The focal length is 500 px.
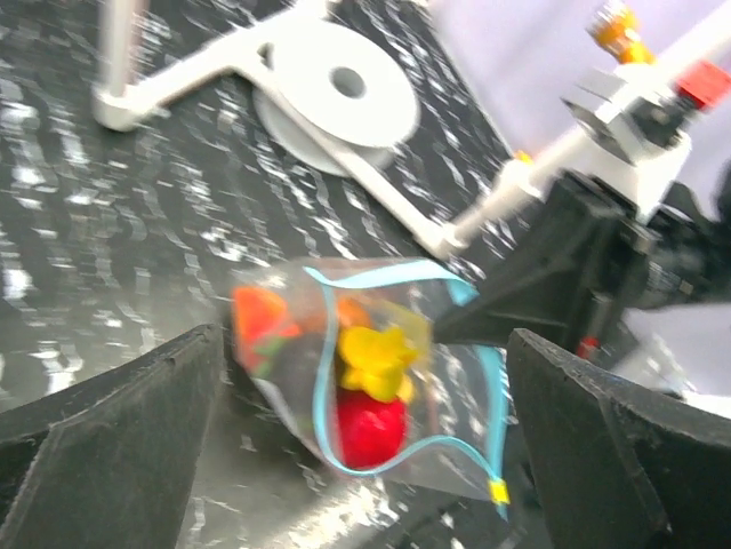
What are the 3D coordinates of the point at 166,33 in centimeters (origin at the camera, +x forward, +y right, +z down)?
(61.9, -25.0, -30.1)

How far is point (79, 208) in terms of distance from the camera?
47.8cm

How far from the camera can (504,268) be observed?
12.55 inches

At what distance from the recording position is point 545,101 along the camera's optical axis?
0.850 metres

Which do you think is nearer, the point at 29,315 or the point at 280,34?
the point at 29,315

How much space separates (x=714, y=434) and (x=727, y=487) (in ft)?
0.045

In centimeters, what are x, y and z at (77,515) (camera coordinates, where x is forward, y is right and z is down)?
(7.7, -4.5, 3.8)

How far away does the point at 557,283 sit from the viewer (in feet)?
0.953

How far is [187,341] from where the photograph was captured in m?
0.127

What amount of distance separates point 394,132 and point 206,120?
22.9 centimetres

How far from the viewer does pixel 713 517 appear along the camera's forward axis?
0.061 metres

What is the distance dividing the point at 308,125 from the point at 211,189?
158 mm

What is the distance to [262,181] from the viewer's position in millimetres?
586

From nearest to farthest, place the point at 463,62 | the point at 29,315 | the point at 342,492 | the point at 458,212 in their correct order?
the point at 29,315
the point at 342,492
the point at 458,212
the point at 463,62

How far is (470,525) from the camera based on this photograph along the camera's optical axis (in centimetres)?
51.4

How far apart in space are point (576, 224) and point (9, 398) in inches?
17.24

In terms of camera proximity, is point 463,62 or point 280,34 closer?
point 280,34

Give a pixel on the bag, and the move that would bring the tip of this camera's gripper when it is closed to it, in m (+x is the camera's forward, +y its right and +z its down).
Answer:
[375,366], offset (0.238, 0.009, 0.053)
